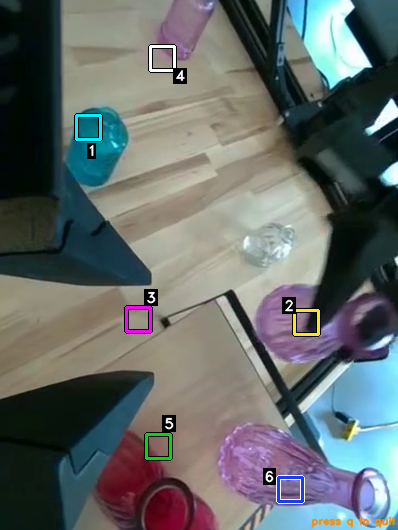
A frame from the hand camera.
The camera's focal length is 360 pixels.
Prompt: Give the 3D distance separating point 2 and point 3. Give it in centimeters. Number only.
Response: 30.3

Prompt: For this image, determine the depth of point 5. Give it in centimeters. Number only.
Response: 30.4

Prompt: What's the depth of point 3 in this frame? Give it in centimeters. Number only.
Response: 48.3

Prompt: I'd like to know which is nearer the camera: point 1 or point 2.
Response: point 2

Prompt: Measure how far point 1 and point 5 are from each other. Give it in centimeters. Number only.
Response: 35.4

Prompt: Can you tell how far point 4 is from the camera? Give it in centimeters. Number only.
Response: 63.2

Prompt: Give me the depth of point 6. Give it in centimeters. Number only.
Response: 26.3

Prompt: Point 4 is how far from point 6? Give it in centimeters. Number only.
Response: 65.1

